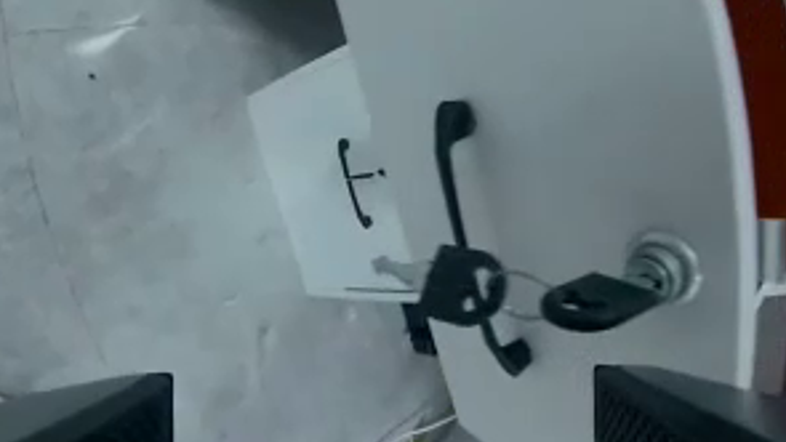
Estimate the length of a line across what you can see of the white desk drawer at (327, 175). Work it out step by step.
Actual span ≈ 35.2 cm
Opposite edges: (296, 73), (364, 297)
Apparent span = sqrt((364 - 296)^2 + (297 - 73)^2) = 234 px
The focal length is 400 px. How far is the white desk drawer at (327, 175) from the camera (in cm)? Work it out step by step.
Distance from the camera = focal length * actual span / apparent span = 400 * 35.2 / 234 = 60.2 cm
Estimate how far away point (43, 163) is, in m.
0.39
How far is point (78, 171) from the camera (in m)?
0.42
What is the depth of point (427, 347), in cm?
83.5
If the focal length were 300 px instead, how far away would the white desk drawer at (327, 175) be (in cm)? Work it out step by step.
Distance from the camera = focal length * actual span / apparent span = 300 * 35.2 / 234 = 45.1 cm
